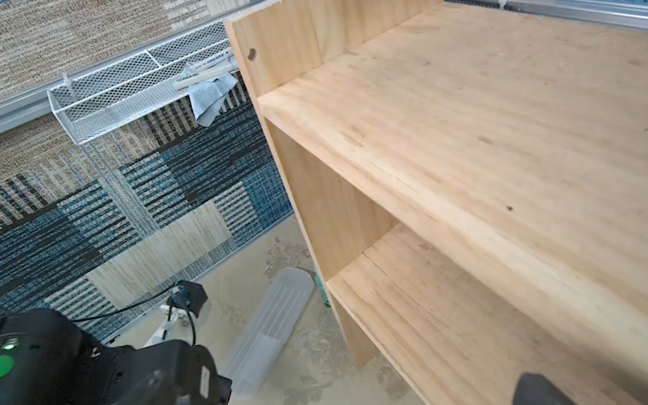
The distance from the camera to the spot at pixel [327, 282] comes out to 16.2 inches.
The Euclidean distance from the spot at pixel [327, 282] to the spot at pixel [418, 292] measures 4.0 inches.
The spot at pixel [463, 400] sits 11.7 inches from the camera.
